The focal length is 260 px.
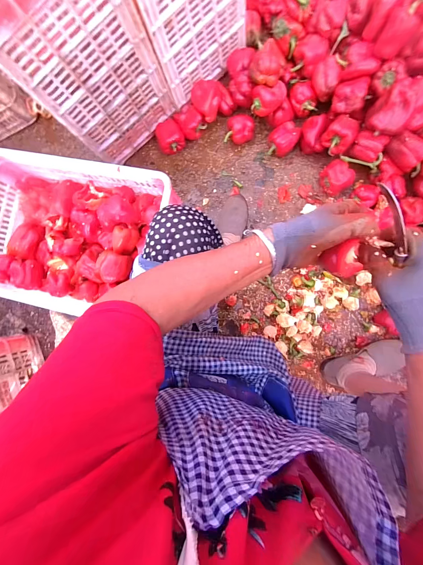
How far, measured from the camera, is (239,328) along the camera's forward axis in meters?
0.82

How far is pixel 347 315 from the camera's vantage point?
784 mm

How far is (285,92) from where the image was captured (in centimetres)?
74.5

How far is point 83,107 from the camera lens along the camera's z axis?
0.66 meters

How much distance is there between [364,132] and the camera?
0.70 metres

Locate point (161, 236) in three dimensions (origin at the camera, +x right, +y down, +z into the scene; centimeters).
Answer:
(-7.3, -6.7, 37.6)

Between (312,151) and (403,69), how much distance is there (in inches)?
9.90

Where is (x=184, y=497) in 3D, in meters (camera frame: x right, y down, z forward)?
(-0.015, 0.123, 0.147)

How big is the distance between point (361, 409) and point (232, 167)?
2.497 feet

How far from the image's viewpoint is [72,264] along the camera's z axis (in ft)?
2.20

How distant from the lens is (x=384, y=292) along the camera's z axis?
0.32m

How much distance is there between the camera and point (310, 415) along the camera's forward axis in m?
0.43

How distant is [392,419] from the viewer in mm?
364

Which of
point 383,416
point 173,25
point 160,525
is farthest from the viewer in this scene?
point 173,25

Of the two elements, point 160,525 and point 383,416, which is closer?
point 160,525

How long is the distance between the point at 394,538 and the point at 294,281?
2.190 feet

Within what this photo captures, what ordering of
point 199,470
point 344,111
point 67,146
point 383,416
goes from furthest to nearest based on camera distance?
point 67,146, point 344,111, point 383,416, point 199,470

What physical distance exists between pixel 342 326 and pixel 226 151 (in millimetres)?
681

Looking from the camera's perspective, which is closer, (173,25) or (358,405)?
(358,405)

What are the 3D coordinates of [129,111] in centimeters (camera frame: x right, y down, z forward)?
(-24.0, -49.8, 75.0)

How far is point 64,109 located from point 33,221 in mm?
307

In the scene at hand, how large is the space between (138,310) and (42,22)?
61.5cm

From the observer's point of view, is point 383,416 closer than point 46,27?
Yes
